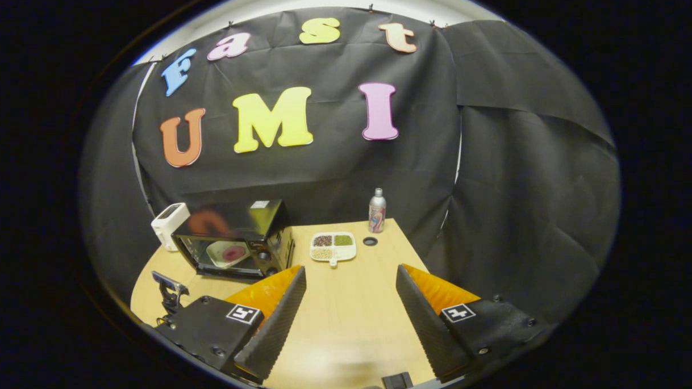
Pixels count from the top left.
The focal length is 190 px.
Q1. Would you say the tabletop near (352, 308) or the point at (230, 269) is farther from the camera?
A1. The point at (230, 269) is more distant.

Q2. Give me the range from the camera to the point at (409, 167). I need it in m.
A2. 0.822 m.

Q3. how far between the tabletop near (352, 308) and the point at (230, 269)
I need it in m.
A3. Somewhere around 0.389 m.

